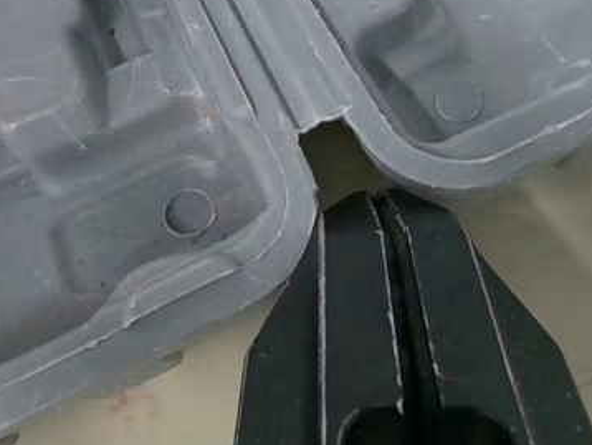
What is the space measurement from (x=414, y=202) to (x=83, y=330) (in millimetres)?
46

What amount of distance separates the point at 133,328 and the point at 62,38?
5.2cm

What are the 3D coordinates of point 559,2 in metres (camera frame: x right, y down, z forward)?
(0.046, -0.038, 0.108)

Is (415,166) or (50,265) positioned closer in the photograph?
(415,166)

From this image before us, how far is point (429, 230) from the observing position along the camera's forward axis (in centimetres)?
7.8

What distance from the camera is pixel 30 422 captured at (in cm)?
8.5

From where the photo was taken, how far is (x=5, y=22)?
10.8 cm

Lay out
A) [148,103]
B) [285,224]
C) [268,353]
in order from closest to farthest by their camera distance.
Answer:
[268,353], [285,224], [148,103]

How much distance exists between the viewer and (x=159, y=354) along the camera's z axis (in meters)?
0.085

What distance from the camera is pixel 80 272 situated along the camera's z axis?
10.6 cm

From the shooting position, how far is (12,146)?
10.4 centimetres

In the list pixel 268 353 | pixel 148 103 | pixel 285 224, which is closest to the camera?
pixel 268 353

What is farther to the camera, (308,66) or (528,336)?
(308,66)

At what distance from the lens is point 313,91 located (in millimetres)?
90

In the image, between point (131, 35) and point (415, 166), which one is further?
point (131, 35)

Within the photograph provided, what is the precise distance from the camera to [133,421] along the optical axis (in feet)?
0.349

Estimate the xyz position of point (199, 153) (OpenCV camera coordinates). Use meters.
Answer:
(-0.016, -0.012, 0.108)

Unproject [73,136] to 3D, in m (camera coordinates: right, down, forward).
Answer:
(-0.036, -0.014, 0.104)

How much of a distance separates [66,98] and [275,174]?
0.038 meters

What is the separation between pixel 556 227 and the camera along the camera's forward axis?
10.2cm

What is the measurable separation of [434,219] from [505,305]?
16 millimetres

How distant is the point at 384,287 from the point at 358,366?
11 millimetres
